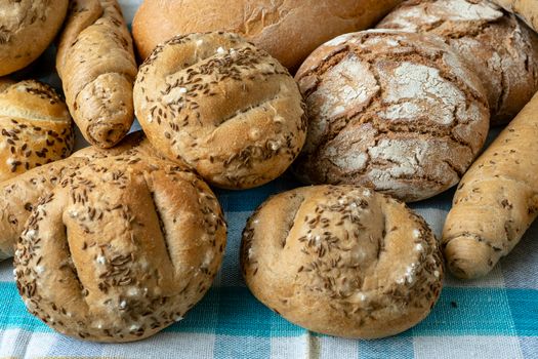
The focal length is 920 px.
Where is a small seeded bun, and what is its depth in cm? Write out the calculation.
Location: (121, 249)
Endpoints: (23, 296), (217, 204)
Apparent span = sqrt((217 - 23)^2 + (296 - 204)^2) = 215 px
True span ≈ 10.0 cm
Distance = focal length * true span / apparent span = 920 * 10.0 / 215 = 42.8 cm
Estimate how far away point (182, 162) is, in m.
0.47
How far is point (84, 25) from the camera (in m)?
0.56
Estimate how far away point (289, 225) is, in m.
0.46
